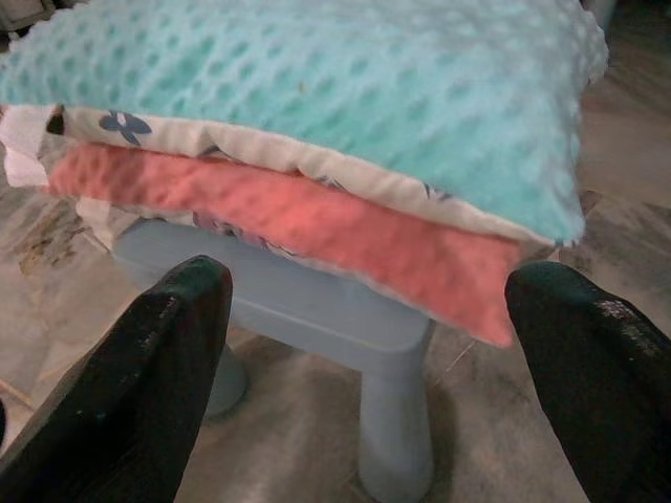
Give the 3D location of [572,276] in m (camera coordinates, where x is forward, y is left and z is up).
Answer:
(0.088, -0.050, -0.006)

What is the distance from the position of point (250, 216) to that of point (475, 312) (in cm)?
16.1

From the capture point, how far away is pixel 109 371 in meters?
0.059

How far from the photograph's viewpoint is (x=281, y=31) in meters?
0.242

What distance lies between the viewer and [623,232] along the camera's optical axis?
80.0cm

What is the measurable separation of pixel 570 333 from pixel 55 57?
344mm

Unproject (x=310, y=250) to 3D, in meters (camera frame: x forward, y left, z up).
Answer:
(0.283, 0.015, -0.002)

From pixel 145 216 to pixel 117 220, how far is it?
1.03 inches

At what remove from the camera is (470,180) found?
0.201m

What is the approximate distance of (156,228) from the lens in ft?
1.236

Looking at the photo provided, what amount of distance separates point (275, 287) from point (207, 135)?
0.122m

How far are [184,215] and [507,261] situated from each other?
0.253m

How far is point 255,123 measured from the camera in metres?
0.245

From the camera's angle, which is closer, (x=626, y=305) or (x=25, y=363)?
(x=626, y=305)

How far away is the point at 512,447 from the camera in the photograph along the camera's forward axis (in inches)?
21.06

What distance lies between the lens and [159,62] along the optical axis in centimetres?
26.4

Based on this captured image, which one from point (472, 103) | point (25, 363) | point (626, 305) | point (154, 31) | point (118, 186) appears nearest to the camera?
point (626, 305)

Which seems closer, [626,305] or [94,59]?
[626,305]

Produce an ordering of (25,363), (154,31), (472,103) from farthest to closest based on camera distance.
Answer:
(25,363), (154,31), (472,103)

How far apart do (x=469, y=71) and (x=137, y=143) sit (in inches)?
9.12

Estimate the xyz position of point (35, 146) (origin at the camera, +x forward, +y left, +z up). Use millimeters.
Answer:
(312, 221, 75)

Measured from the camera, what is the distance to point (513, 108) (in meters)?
0.195

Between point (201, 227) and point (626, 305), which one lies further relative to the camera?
point (201, 227)
